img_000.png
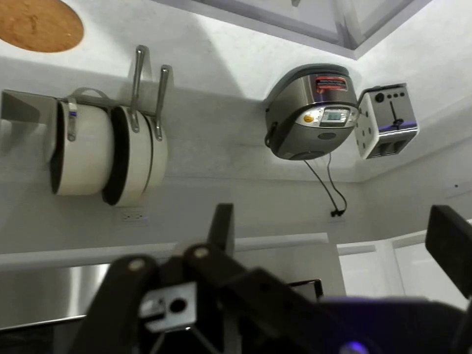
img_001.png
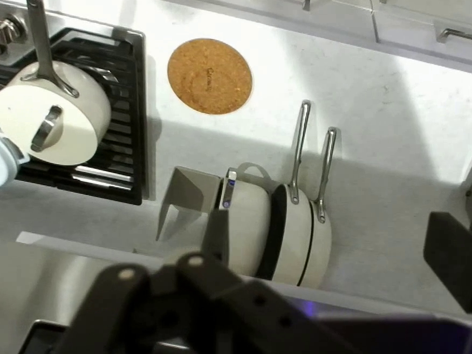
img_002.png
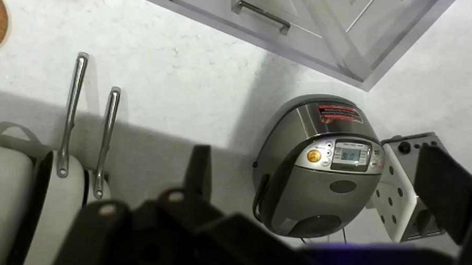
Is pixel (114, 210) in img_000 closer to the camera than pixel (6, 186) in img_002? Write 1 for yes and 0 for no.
0
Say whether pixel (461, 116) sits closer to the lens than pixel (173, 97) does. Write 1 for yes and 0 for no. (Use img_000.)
0
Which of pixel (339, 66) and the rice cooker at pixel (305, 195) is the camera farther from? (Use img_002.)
Pixel (339, 66).
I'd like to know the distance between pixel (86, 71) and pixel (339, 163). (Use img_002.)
About 20in.
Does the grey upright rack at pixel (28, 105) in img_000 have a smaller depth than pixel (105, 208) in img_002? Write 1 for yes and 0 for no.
0
